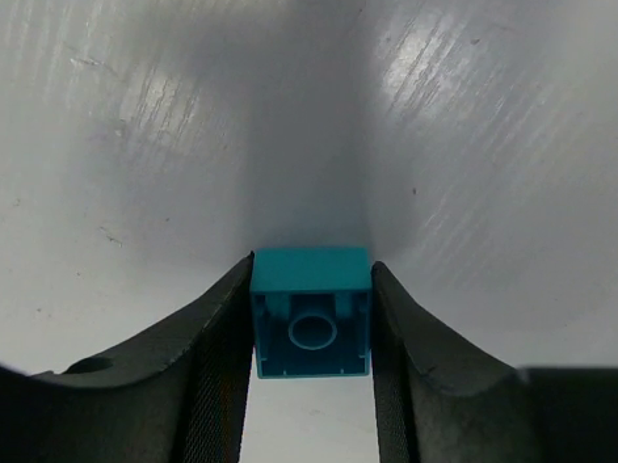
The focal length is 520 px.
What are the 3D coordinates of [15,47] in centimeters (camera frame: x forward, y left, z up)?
(12.0, 6.9, 4.3)

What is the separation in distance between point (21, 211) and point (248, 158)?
2.57 inches

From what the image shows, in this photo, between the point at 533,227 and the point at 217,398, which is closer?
the point at 217,398

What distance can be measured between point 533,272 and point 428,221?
0.04 meters

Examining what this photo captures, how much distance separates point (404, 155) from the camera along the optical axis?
13.5 cm

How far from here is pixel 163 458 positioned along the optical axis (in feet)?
0.23

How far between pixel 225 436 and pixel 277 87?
0.260 feet

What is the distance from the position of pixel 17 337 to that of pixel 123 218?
61 millimetres

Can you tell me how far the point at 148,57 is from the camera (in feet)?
0.40

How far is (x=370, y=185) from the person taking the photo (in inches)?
5.51

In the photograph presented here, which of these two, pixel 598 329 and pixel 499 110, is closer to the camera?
pixel 499 110

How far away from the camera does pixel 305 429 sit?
0.640 feet

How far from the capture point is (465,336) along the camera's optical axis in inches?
6.70

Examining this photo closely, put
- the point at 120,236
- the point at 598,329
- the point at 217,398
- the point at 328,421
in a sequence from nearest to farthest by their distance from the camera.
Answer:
the point at 217,398 < the point at 120,236 < the point at 598,329 < the point at 328,421

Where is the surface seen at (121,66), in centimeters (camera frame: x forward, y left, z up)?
(12.3, 4.5, 4.0)

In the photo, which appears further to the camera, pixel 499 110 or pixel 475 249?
pixel 475 249

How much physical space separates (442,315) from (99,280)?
0.351ft

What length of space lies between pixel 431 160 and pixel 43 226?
0.357 ft

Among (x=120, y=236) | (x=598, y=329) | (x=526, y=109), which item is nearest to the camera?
(x=526, y=109)

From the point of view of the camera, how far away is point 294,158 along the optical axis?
0.14 meters

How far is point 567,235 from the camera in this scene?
0.489 ft

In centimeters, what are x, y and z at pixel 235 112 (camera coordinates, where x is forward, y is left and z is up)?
(12.9, 1.8, 3.0)

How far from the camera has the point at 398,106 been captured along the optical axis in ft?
0.42
